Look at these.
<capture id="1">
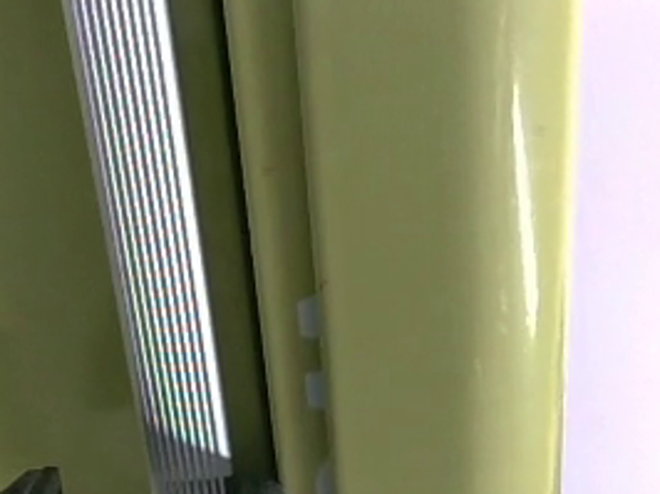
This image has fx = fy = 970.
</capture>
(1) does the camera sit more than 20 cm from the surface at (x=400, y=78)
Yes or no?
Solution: no
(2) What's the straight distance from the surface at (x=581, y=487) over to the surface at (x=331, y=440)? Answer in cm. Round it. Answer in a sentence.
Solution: I get 80 cm.
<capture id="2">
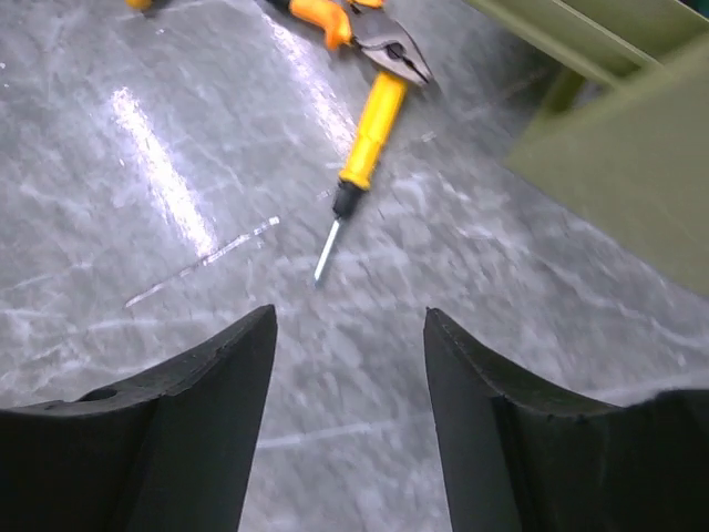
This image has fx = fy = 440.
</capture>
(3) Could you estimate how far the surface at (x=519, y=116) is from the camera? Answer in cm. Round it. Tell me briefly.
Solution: Maybe 26 cm.
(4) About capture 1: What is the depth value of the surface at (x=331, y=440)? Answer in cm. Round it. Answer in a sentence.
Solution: Its depth is about 12 cm.
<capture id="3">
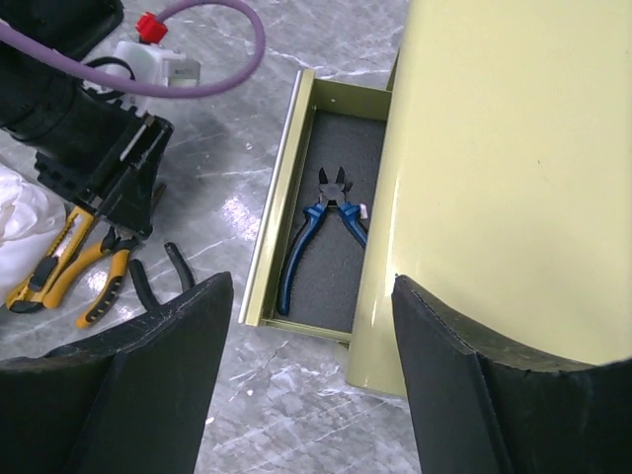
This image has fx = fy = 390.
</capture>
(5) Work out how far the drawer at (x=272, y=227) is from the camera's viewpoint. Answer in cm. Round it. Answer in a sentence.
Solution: It's roughly 33 cm from the lens.
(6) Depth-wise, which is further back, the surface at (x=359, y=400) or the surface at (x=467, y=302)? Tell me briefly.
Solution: Probably the surface at (x=359, y=400).
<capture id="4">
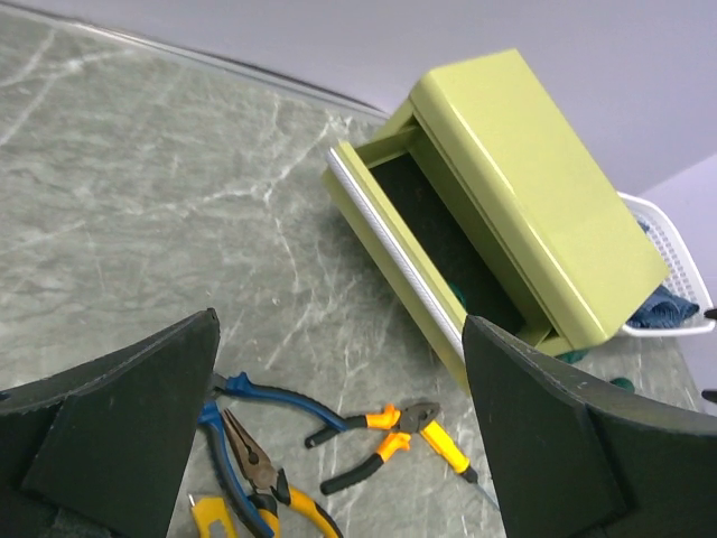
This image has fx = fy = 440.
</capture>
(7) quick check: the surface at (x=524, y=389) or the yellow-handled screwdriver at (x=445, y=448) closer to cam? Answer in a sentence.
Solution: The surface at (x=524, y=389) is the nearer one.
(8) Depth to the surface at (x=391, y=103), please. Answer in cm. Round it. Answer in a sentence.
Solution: I'd say 64 cm.
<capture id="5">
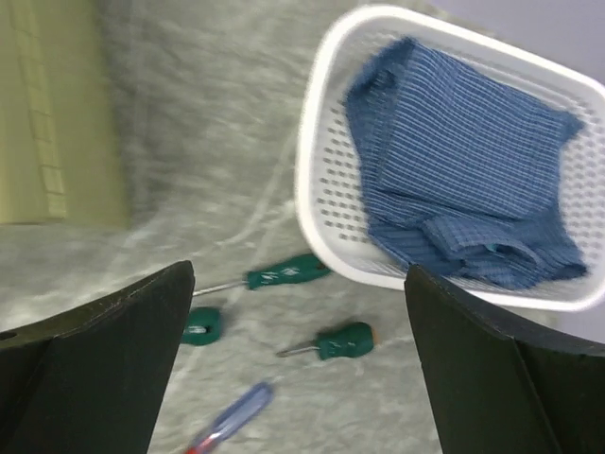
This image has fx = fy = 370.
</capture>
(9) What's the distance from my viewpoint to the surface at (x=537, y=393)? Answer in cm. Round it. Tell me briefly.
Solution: Roughly 6 cm.
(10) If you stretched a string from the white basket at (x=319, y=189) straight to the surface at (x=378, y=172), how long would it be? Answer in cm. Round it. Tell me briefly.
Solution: About 6 cm.
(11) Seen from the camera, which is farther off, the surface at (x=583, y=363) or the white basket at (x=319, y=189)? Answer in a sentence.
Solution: It would be the white basket at (x=319, y=189).
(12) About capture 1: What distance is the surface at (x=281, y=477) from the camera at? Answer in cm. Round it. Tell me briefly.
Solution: Roughly 13 cm.
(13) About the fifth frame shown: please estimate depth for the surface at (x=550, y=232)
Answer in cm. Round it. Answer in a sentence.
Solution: I'd say 40 cm.
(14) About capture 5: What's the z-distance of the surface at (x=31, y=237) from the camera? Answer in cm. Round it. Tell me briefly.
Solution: About 31 cm from the camera.
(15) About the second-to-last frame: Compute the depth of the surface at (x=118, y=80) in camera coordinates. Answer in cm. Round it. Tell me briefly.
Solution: Looks like 43 cm.
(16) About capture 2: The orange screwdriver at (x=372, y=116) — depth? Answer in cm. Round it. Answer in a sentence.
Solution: That's 24 cm.
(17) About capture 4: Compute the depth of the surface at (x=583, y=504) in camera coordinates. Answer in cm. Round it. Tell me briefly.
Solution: 7 cm, roughly.
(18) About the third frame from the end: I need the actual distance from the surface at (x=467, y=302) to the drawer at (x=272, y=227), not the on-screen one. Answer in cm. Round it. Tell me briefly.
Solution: Just about 18 cm.
